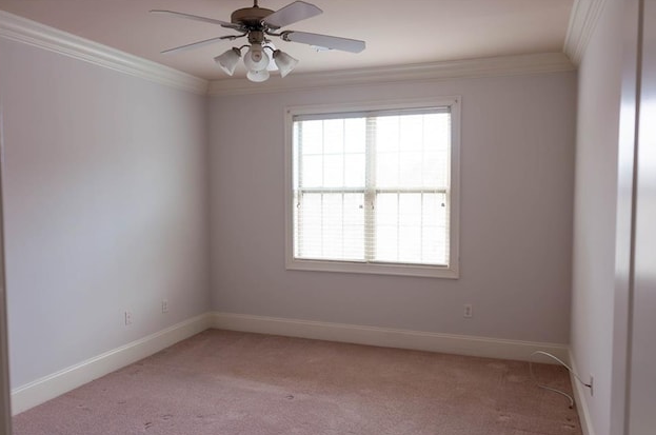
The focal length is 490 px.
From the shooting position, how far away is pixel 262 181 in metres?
4.88

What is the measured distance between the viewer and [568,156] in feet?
12.8

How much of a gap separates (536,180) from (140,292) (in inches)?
137

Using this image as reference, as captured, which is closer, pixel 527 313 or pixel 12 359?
pixel 12 359

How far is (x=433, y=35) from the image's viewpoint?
3.42 meters

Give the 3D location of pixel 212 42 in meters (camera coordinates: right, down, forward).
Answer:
(-0.64, -0.97, 2.71)

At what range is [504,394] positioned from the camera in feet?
11.3

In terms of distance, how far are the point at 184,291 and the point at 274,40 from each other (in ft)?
8.42

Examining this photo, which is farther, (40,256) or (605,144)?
(40,256)

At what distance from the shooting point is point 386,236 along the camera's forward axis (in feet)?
14.8

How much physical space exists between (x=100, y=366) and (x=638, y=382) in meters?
3.90

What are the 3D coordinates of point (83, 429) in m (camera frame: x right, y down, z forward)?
(-1.48, 1.28, 2.95)

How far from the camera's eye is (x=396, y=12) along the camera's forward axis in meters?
2.96

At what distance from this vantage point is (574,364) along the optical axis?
353 cm

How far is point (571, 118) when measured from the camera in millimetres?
3868

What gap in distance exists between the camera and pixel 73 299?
11.6 ft

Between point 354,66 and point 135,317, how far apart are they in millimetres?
2883

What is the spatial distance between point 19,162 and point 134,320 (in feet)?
5.31

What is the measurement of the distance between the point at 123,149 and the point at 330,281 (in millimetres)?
2189

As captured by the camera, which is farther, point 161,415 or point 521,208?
point 521,208

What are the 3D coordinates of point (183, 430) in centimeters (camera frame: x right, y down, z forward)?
(-87, 129, 295)

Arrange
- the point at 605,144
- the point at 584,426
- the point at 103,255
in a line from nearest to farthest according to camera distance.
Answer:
1. the point at 605,144
2. the point at 584,426
3. the point at 103,255

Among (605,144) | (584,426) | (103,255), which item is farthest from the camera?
(103,255)
